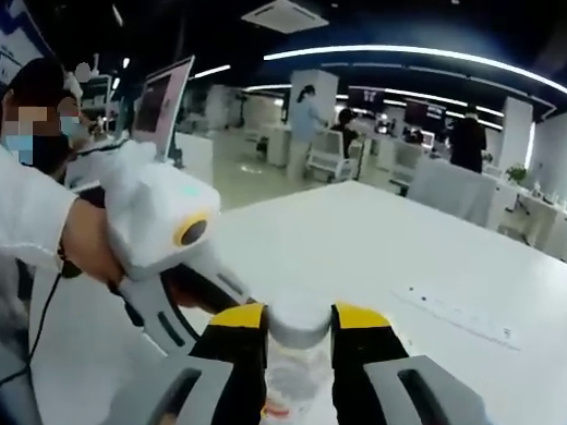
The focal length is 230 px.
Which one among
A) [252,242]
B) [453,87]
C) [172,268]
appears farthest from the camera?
[453,87]

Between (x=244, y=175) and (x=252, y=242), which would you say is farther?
(x=244, y=175)

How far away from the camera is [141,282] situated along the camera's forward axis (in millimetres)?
127

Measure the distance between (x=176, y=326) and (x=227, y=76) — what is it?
17.096 feet

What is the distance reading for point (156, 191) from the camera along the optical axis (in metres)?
0.117

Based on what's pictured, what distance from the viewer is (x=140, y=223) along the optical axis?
0.115 meters

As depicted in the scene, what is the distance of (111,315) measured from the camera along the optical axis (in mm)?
243

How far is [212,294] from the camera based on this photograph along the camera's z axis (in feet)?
0.580

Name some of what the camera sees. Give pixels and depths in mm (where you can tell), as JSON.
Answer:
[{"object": "cap", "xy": [299, 319], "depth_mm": 100}, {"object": "bottle", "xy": [290, 383]}]

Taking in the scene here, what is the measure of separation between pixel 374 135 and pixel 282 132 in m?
1.662

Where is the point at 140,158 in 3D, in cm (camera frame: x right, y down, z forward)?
(-8.7, -3.1, 11.8)

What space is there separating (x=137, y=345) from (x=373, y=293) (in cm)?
37.0

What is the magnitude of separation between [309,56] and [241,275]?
16.567 ft

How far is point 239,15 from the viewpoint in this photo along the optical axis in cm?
232.0

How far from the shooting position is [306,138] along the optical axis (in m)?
3.427

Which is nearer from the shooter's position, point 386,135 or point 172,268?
point 172,268

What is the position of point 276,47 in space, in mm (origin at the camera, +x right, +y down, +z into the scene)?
(-184, -3333, 3805)

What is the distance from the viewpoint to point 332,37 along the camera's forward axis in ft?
10.233
